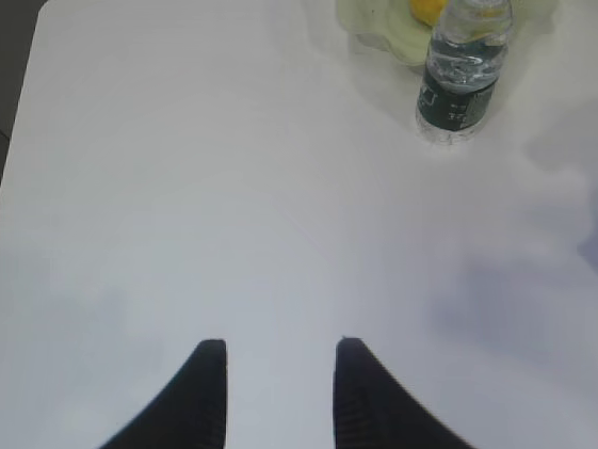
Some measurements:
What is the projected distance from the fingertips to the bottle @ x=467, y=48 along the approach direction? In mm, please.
Around 317 mm forward.

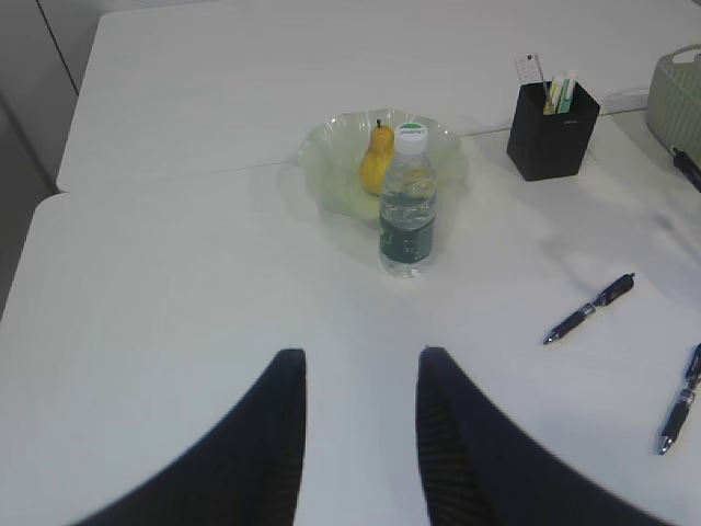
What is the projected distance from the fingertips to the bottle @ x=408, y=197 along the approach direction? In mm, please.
Around 412 mm forward.

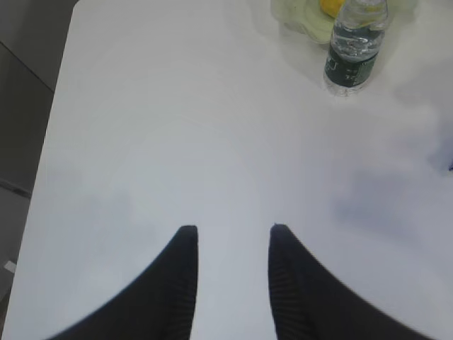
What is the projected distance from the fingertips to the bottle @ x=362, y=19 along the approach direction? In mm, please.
Around 310 mm forward.

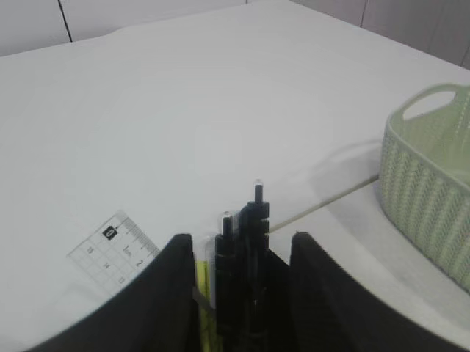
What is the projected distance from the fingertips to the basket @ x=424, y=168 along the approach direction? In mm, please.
Around 136 mm forward.

